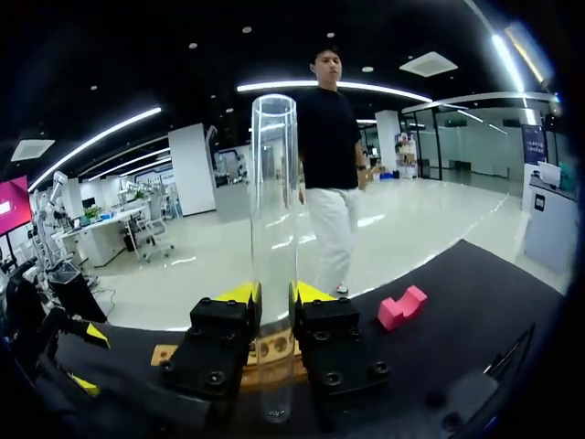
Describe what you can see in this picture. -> A black gripper with yellow parts holds a clear tube over a dark table with a pink block on it, while a person in a black shirt and white pants stands behind in a bright office-like room.
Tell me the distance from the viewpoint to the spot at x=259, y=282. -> About 0.1 m.
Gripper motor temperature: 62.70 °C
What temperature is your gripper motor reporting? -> My gripper motor is reporting 62.70 °C.
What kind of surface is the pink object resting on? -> It is resting on a dark, flat tabletop.
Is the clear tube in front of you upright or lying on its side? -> The clear tube is upright.
